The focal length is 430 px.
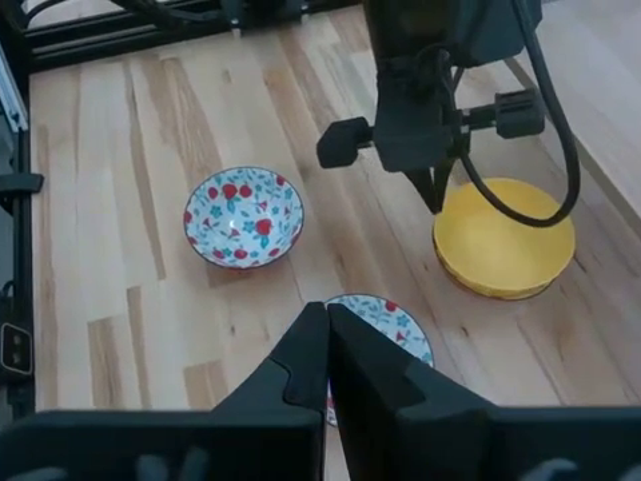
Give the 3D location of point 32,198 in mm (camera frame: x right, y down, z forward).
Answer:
(-347, -51, 491)

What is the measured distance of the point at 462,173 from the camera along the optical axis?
1.776 feet

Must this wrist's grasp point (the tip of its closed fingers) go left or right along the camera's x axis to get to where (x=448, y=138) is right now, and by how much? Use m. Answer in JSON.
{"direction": "right", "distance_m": 0.088}

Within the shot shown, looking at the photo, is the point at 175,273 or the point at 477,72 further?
the point at 477,72

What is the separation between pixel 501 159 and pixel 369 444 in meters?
0.545

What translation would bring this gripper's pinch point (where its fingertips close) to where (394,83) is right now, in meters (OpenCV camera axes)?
(0.055, -0.139, 0.228)

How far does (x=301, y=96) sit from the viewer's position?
0.589 m

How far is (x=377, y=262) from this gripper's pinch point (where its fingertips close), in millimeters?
373

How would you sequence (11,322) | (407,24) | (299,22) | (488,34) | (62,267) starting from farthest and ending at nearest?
(299,22)
(62,267)
(11,322)
(407,24)
(488,34)

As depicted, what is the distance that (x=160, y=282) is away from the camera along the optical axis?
0.451 metres

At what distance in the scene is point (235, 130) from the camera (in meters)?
0.555

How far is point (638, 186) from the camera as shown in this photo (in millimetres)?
357

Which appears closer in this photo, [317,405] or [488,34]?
[317,405]

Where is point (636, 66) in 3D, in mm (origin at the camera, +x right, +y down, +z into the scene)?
(289, -160, 422)

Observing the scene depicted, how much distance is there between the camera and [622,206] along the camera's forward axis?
0.356 meters

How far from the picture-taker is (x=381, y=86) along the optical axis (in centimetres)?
34.1

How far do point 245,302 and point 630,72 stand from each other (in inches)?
16.65

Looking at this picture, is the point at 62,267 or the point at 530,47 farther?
the point at 62,267

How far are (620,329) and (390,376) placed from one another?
0.489 metres

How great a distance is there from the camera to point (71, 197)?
1.623 feet

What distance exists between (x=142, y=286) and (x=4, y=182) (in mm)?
229

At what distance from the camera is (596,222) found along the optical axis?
517mm

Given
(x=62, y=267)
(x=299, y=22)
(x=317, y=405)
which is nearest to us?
(x=317, y=405)

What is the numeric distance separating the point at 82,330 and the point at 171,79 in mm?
365

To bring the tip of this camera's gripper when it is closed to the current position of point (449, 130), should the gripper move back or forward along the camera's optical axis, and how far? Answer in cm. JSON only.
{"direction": "forward", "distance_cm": 20.5}

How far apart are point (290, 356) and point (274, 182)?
39.6 centimetres

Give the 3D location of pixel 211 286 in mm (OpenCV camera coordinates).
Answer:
(-116, 49, 453)
